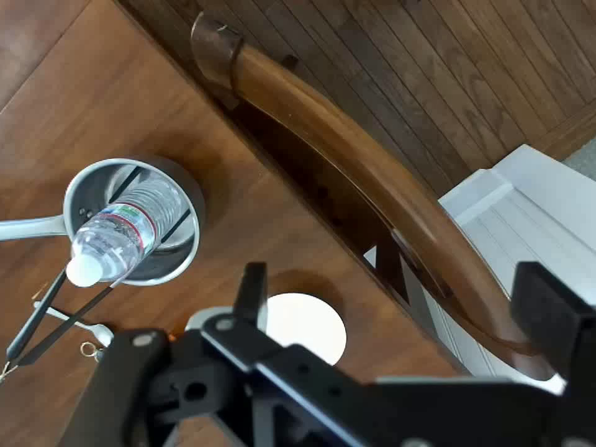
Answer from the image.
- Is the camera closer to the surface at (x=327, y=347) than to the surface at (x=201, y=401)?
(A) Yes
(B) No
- B
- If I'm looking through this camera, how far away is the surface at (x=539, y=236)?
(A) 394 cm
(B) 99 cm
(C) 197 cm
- B
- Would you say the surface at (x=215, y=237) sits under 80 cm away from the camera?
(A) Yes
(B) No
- A
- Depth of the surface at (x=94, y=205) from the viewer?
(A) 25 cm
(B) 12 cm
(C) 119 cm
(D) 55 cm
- D
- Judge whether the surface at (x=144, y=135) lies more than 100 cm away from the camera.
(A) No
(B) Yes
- A
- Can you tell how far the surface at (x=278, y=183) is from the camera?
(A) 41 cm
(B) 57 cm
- B
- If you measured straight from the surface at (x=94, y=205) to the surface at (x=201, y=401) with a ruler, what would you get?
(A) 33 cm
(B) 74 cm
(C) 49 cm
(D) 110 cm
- C
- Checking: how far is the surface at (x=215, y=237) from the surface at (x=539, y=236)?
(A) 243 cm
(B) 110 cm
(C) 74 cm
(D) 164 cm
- C
